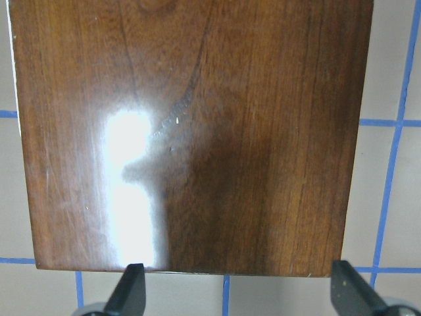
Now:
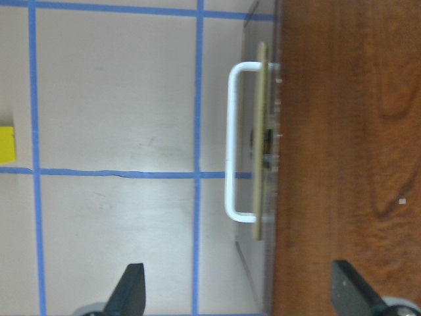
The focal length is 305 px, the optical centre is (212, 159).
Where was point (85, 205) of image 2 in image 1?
out of view
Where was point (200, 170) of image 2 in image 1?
hidden
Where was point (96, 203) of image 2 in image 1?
out of view
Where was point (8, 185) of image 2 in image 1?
out of view
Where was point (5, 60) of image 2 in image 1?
out of view
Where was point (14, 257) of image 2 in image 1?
out of view
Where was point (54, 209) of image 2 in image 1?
out of view
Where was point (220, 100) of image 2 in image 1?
hidden
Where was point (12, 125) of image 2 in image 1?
out of view
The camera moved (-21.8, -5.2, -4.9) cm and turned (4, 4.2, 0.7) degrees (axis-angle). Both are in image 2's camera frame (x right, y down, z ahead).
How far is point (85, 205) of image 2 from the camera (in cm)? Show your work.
In image 1: out of view, so can't triangulate
Estimated depth: about 47.3 cm
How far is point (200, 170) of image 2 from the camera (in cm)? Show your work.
In image 1: hidden, so can't triangulate
Estimated depth: about 47.8 cm
